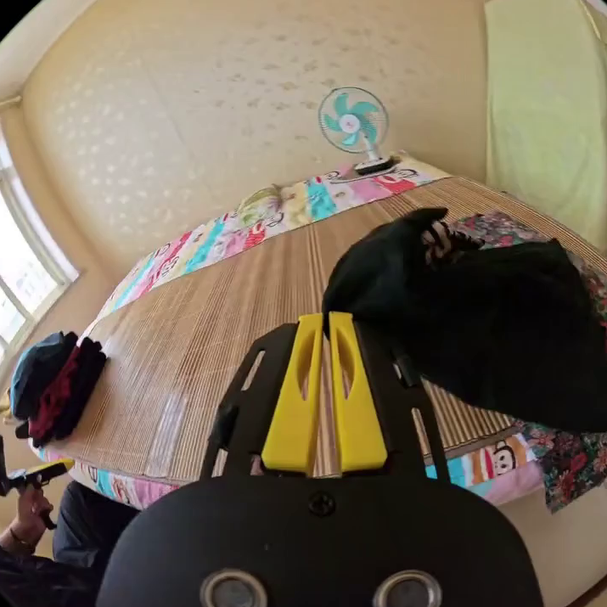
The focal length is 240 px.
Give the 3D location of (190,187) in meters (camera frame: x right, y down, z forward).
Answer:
(-0.919, -0.945, 1.720)

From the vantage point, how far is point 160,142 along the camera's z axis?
1.47 meters

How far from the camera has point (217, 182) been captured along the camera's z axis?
1724mm

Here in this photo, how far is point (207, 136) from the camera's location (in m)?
1.50

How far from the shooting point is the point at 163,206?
1779mm

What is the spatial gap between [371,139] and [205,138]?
3.929 ft

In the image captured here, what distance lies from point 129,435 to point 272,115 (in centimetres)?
195.8

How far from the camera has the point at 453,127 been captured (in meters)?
1.30

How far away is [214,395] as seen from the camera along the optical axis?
500 millimetres

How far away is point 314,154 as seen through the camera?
1.61 metres

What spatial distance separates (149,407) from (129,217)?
1999 mm

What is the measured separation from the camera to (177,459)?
0.40 meters

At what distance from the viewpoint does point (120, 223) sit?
5.900 feet

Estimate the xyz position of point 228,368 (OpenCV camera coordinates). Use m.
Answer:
(-0.182, 0.153, 0.551)

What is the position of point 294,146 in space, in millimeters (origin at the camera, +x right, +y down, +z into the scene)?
(-86, -1165, 1581)

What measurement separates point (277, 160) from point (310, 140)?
0.28m

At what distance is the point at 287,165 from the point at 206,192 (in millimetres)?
673
